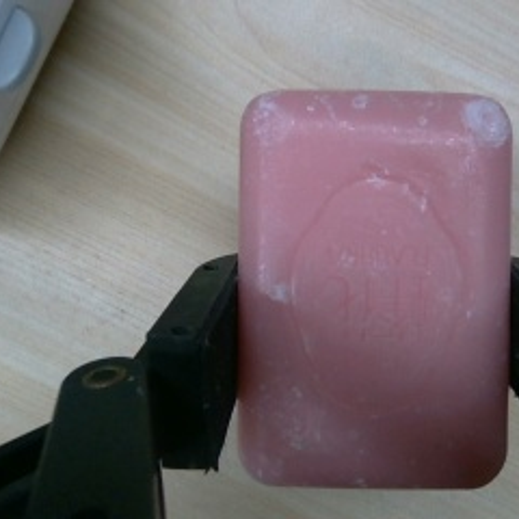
Measured along its longest side, the pink soap bar near (x=375, y=167) is about 6.9 cm.
The estimated width of the pink soap bar near (x=375, y=167) is 4.8 cm.
